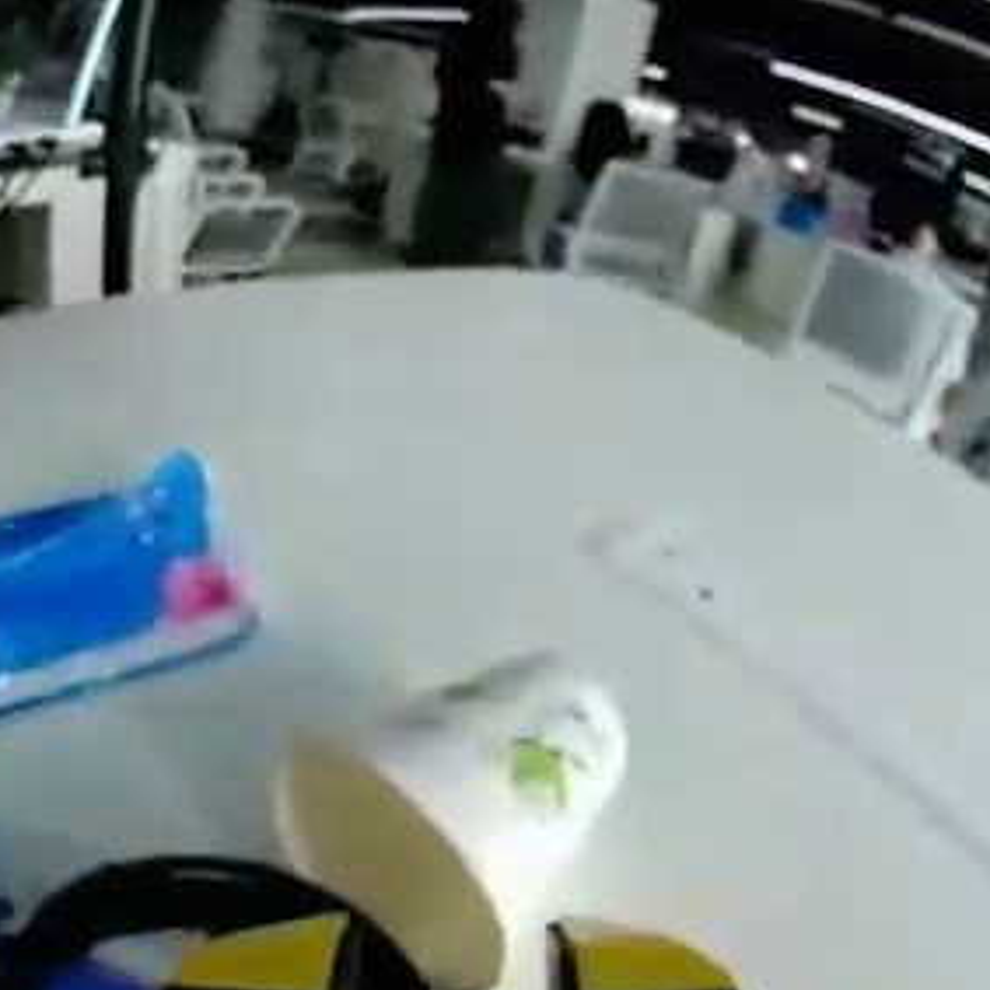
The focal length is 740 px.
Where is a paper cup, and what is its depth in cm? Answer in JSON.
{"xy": [442, 813], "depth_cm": 14.6}
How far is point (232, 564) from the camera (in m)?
0.29
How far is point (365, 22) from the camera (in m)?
3.63
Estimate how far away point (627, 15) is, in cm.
354.6
